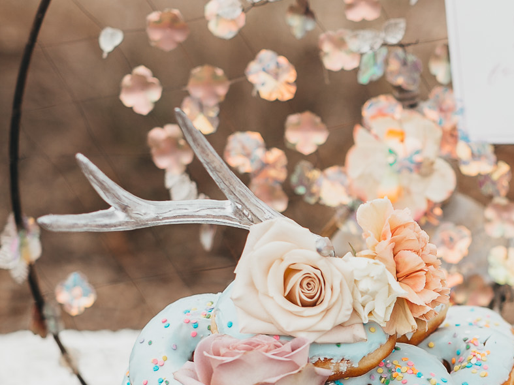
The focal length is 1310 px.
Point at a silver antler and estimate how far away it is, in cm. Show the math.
Location: (165, 209)
Opposite edges: (39, 219), (251, 190)
Size in pixels = √((251 − 39)² + (219 − 190)²) = 214 px
Real size ≈ 11.5 cm
Distance = focal length × real size ÷ size in pixels = 1310 × 11.5 ÷ 214 = 70.4 cm
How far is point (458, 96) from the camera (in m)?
0.816
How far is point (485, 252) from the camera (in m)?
0.850
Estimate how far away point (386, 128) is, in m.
0.807
